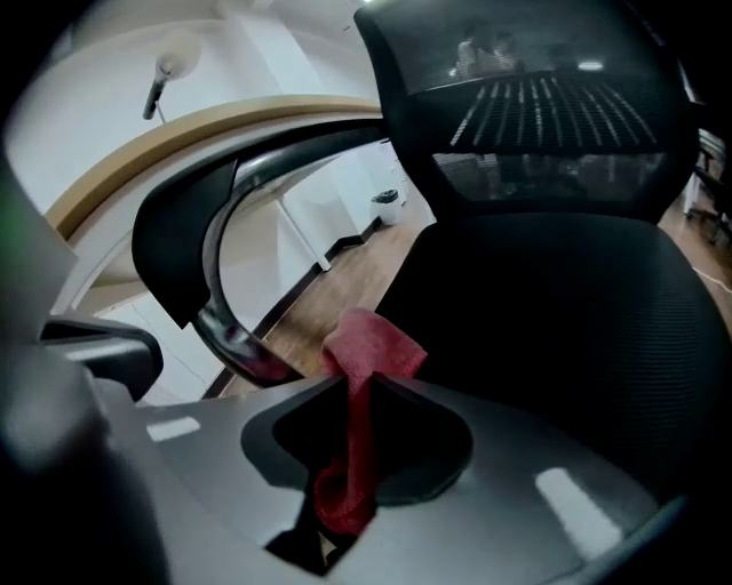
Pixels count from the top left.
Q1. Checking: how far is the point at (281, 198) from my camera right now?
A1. Around 111.3 cm.

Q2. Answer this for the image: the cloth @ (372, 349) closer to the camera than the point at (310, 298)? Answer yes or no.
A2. Yes.

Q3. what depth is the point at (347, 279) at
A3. Around 122.9 cm.

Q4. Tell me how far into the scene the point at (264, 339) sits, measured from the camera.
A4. Around 110.8 cm.

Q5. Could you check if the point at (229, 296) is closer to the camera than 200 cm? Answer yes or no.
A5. Yes.

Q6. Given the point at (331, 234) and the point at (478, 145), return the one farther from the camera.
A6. The point at (331, 234).

